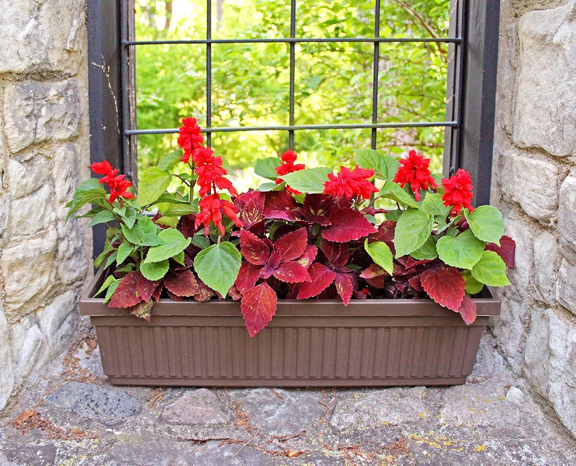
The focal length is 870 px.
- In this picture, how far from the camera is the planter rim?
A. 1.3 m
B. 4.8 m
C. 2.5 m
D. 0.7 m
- A
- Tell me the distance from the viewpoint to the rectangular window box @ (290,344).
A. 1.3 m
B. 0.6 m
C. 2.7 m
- A
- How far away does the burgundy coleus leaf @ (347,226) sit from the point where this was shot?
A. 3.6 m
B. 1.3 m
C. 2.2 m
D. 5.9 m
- B
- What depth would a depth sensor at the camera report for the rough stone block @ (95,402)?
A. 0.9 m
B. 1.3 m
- B
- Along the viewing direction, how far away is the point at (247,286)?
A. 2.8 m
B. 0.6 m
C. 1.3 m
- C
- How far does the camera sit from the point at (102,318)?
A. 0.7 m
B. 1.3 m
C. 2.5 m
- B
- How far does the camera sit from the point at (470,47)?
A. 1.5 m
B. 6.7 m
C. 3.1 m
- A
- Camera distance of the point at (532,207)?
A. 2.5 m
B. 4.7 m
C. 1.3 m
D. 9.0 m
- C
